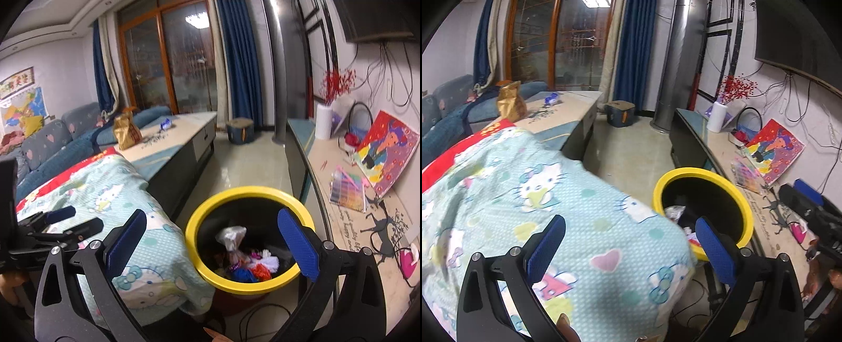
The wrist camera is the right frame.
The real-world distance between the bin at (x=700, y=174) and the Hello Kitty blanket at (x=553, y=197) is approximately 38.0 centimeters.
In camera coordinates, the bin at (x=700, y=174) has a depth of 43.3 centimeters.
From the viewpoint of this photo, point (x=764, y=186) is 54.7 centimeters away.
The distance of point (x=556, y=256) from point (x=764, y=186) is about 79.8 centimeters.
